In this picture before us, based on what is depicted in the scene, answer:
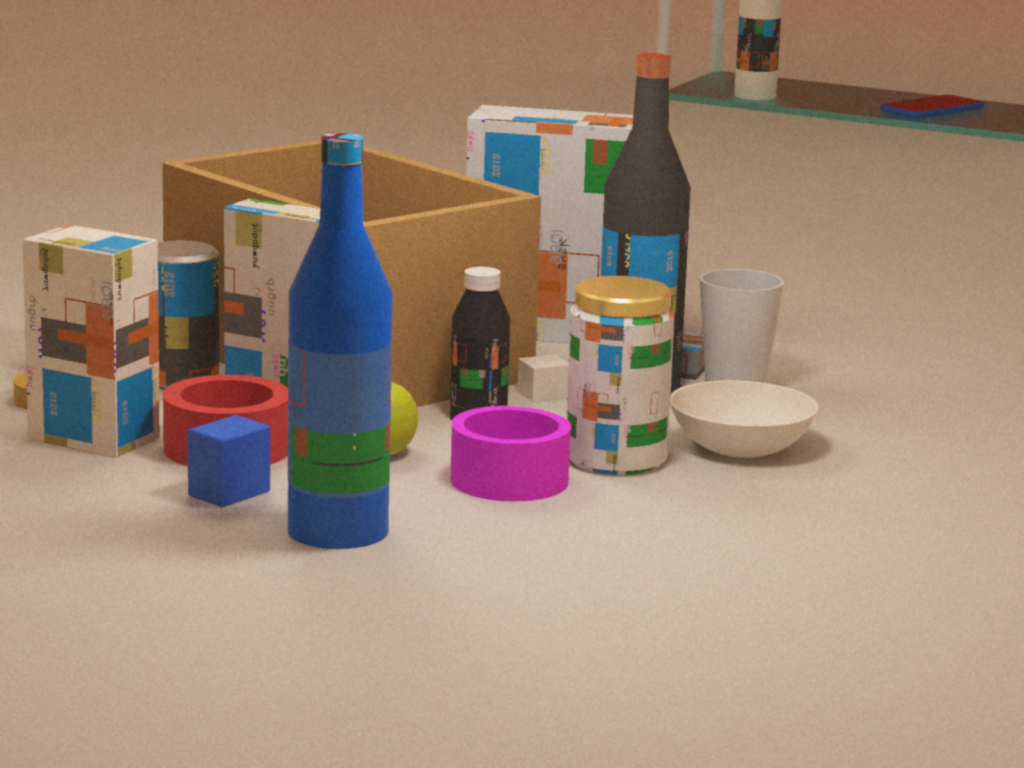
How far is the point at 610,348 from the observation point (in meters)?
1.97

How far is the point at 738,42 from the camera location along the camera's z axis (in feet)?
11.59

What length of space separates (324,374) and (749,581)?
1.121ft

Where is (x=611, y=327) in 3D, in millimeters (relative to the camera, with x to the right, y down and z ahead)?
(79, -45, 1967)

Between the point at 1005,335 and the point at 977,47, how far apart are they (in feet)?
5.75

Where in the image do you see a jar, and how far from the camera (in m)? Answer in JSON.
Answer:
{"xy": [620, 374], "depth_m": 1.977}

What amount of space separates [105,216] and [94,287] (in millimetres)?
834

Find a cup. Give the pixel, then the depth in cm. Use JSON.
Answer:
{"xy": [739, 323], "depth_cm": 217.7}

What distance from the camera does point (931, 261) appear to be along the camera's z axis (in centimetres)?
271.2

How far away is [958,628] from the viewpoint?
5.657 feet

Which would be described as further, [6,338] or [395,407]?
[6,338]

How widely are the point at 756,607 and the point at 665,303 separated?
325 millimetres

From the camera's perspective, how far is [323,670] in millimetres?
1624

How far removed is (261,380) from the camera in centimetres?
206.4

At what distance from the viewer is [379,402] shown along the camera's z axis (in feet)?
5.96

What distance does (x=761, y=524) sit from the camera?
191.0 cm

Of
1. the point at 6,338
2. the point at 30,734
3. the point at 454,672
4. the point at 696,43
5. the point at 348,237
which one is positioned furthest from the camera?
the point at 696,43

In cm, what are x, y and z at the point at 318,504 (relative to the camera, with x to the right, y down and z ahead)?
(-14.2, 8.9, 182.5)

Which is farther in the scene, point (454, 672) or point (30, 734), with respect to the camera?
point (454, 672)
